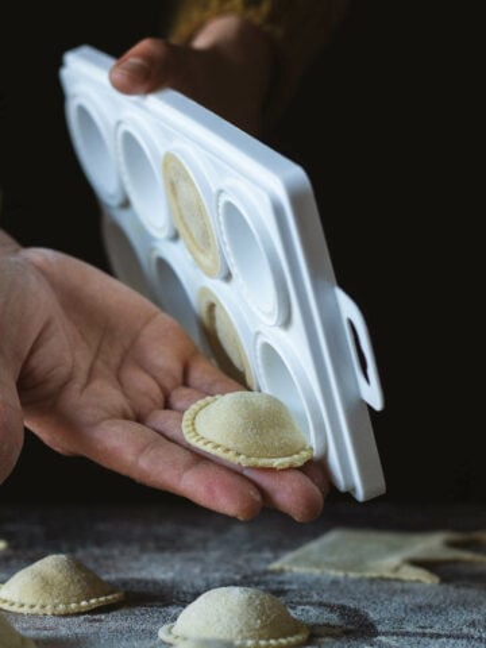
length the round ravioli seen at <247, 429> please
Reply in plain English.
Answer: The maximum extent of the round ravioli seen at <247, 429> is roughly 5.7 cm.
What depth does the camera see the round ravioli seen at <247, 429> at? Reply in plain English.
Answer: The round ravioli seen at <247, 429> appears at a camera distance of 81.5 cm.
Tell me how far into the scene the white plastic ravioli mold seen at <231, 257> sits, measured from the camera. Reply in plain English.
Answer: The white plastic ravioli mold seen at <231, 257> sits 83.9 cm from the camera.
